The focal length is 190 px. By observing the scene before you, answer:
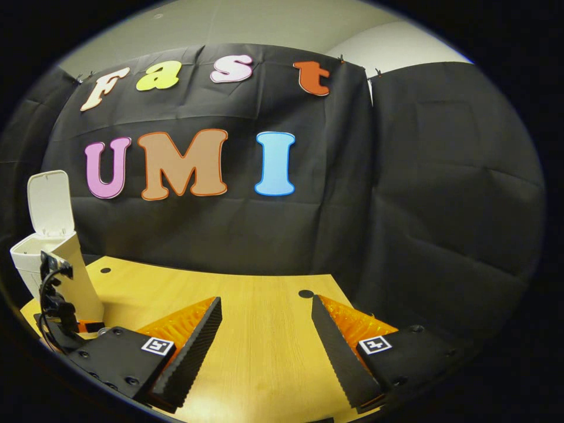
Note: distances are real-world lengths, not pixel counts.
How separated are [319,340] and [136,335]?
1.502 feet

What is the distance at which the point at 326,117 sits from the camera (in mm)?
759

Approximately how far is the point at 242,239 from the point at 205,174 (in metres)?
0.33

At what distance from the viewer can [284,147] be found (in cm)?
73.0

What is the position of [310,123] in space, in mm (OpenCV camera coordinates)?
(130, -430, 746)

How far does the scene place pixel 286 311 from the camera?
0.49 m

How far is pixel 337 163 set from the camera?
2.606 ft

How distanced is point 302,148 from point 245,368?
830 millimetres

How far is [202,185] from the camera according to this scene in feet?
2.25

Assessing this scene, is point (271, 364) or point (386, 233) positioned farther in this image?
point (386, 233)

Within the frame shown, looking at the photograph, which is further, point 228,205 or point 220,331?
point 228,205

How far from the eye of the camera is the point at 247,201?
0.73 m

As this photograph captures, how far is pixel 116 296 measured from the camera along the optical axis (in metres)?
0.39

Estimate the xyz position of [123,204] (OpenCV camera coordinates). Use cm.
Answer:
(-67.0, -5.5, 62.5)

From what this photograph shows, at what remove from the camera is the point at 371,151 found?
0.83 m

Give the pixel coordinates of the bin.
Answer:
(79, 285)

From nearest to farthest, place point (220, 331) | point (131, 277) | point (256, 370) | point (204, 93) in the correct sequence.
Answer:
point (256, 370) < point (220, 331) < point (131, 277) < point (204, 93)

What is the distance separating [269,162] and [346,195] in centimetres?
36.5
